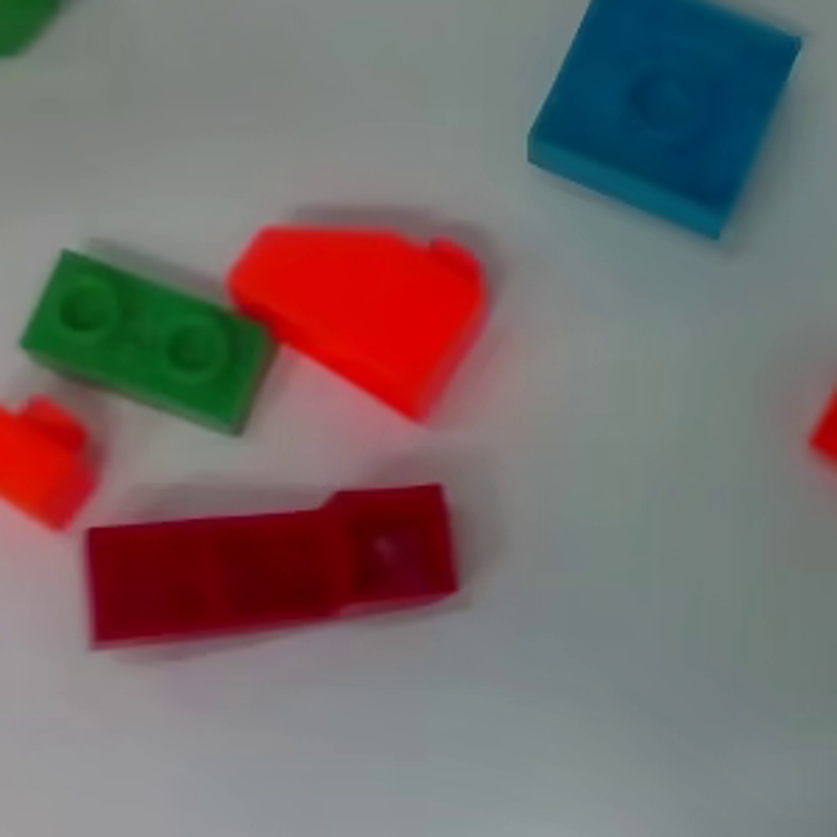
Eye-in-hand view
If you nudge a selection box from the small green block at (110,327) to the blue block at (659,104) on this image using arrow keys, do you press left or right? Right
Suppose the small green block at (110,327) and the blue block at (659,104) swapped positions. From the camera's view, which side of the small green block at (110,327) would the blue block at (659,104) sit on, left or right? Left
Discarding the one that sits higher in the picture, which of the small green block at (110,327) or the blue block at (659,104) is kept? The small green block
